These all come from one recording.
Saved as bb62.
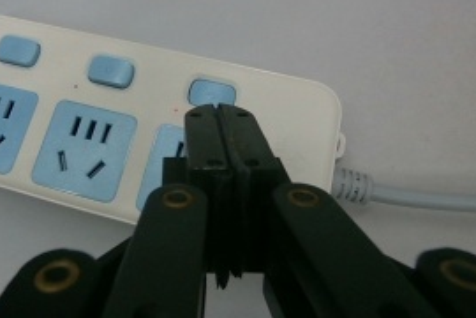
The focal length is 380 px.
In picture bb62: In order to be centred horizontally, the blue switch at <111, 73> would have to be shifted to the right.
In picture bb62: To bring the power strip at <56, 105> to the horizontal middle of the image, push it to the right.
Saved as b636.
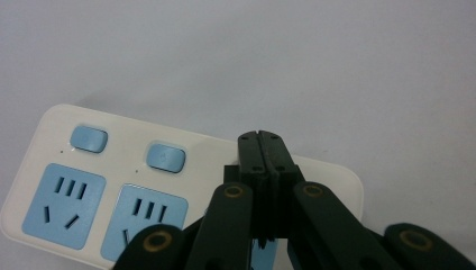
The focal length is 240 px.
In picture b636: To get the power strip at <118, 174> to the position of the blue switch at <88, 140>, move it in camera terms 2 cm left, 2 cm up and 0 cm forward.
